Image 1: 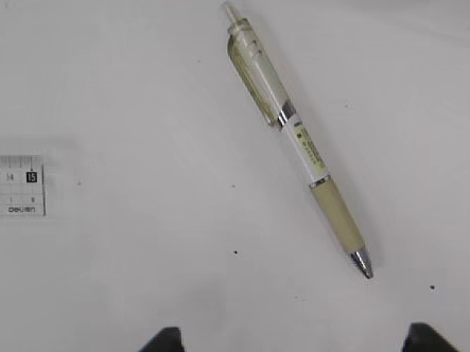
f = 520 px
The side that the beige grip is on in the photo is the right.
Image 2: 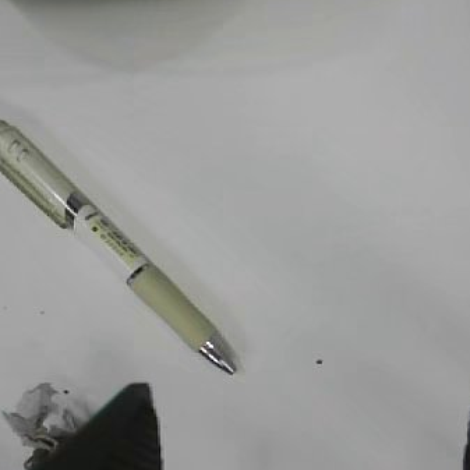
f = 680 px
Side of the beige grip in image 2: left.
